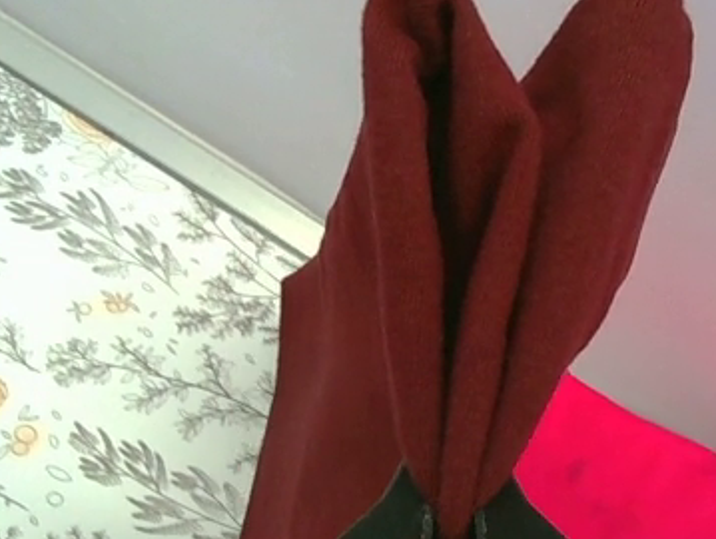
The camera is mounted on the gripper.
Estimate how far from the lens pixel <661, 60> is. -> About 4.5 inches
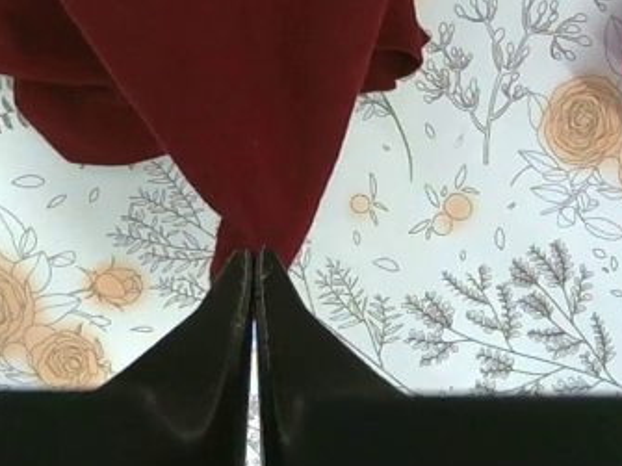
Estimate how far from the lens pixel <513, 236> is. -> About 12.8 inches
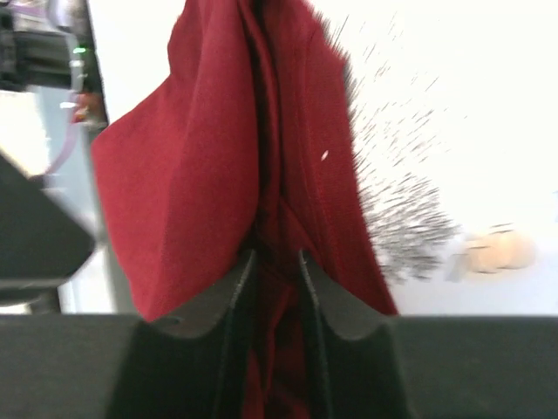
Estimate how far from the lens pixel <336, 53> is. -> About 5.3 inches
